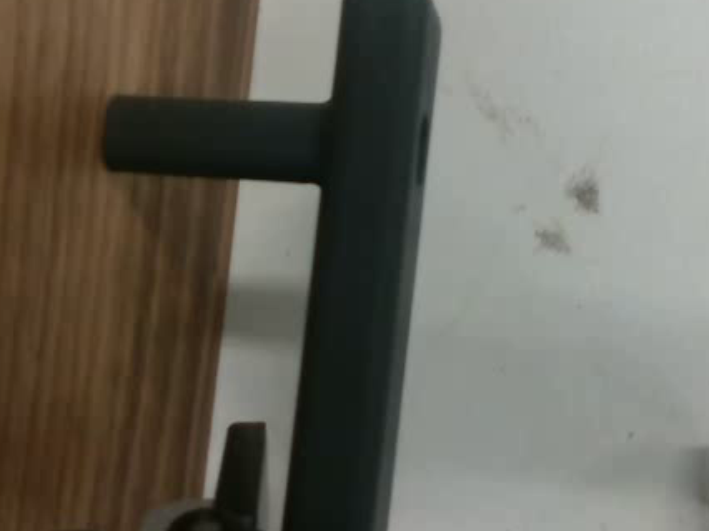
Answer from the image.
Which has more distance from the camera: the spot at pixel 105,455 or the matte cylindrical drawer handle at 361,253?
The spot at pixel 105,455.
What's the length of the vector from the spot at pixel 72,428 to the matte cylindrical drawer handle at 361,253? [m]
About 0.061 metres.
In this picture, how far from the camera is the spot at pixel 72,428? [m]
About 0.172 metres.
Tell me the distance from the viewpoint to the spot at pixel 305,438. [m]
About 0.152 metres.
For this image, determine the depth of the spot at pixel 558,453. [m]
About 0.216 metres.
Please determine how far apart the spot at pixel 598,293 and the spot at pixel 300,220 are. [m]
About 0.069 metres.
Tell me the distance from the camera to the spot at pixel 300,220. [m]
About 0.236 metres.
I'd like the distance from the camera to the spot at pixel 436,203. [m]
About 0.227 metres.
